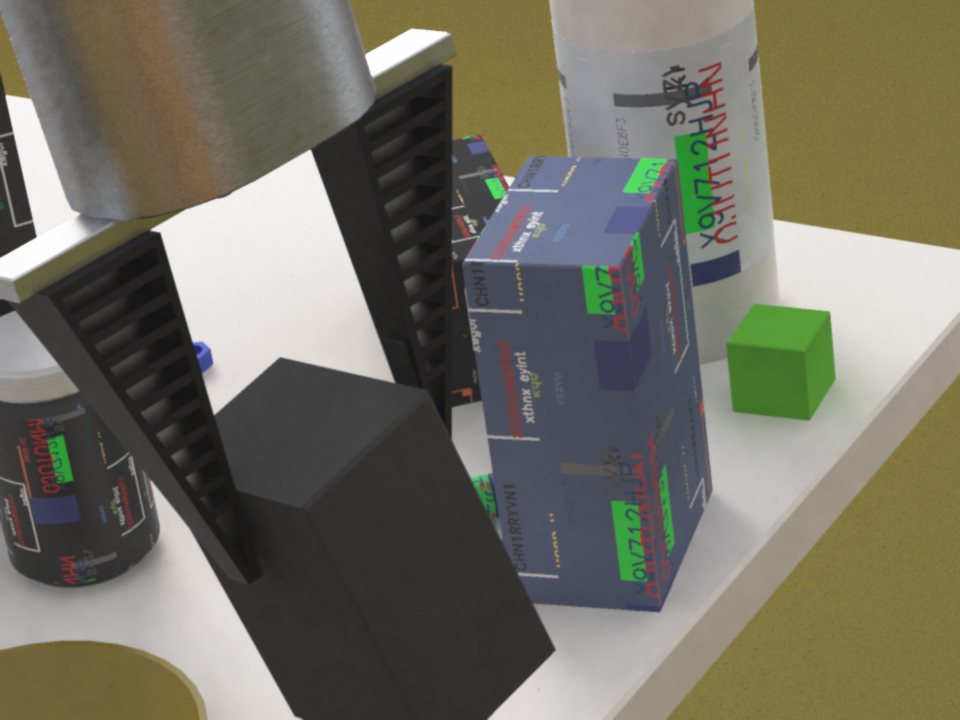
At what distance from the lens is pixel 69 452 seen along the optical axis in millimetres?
1273

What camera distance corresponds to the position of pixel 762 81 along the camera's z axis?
316.3 cm

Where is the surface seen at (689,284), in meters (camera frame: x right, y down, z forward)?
(0.084, -0.030, 1.261)

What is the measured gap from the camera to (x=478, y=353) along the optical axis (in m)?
1.202

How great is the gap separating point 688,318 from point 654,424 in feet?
0.203

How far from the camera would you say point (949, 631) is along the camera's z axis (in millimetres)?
2310

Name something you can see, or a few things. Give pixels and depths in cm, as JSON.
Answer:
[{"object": "box", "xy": [591, 379], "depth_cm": 119.3}, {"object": "block", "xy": [371, 553], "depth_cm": 70.5}]

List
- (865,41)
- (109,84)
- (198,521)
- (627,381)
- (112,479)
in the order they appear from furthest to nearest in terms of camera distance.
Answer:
(865,41)
(112,479)
(627,381)
(198,521)
(109,84)

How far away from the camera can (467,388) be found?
4.580 feet

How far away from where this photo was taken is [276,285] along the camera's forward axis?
152.2cm

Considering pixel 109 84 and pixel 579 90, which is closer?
pixel 109 84

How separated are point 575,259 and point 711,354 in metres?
0.242

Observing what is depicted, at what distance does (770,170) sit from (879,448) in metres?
1.647

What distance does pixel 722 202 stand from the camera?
1.370 m

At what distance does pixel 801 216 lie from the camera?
9.520 feet

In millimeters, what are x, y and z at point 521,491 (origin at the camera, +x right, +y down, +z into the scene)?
(16, 52, 1230)

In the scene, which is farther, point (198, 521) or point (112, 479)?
point (112, 479)

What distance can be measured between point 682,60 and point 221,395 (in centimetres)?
27.0
